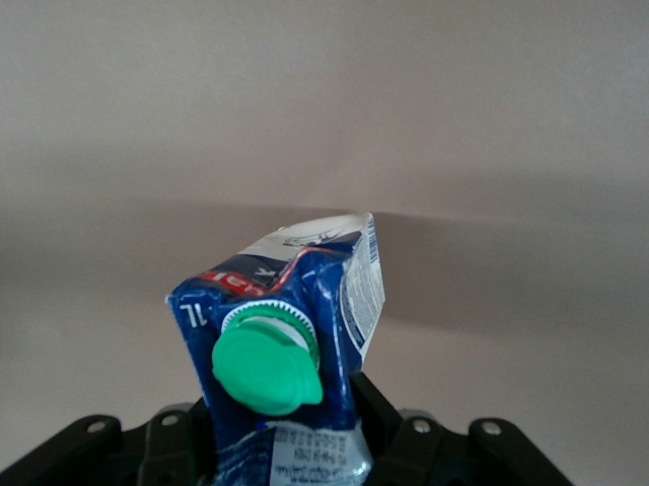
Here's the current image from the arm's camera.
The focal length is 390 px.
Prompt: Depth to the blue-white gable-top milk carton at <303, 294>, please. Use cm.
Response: It's roughly 12.9 centimeters from the lens.

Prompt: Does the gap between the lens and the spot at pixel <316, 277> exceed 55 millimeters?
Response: Yes.

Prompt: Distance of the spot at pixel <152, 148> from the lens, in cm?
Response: 32.1 centimeters.

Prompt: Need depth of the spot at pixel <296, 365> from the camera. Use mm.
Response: Around 117 millimeters.

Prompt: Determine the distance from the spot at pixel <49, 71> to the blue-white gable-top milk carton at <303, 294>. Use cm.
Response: They're about 32.2 centimeters apart.

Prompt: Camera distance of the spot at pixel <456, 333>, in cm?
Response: Looks like 34.1 centimeters.

